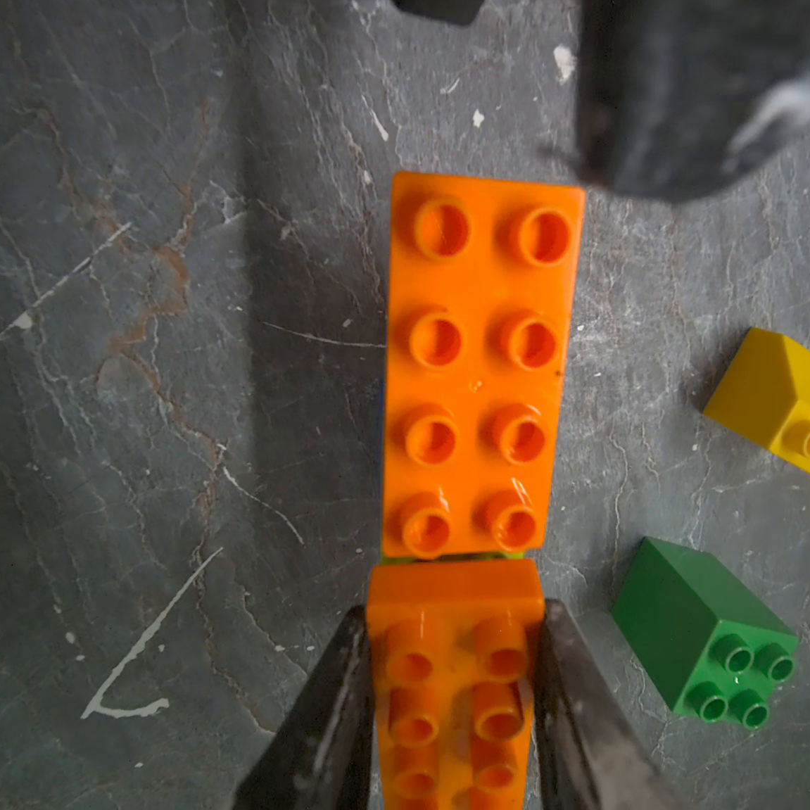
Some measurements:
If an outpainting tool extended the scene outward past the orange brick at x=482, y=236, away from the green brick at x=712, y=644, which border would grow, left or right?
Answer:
left
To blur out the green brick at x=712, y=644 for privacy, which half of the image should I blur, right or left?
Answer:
right
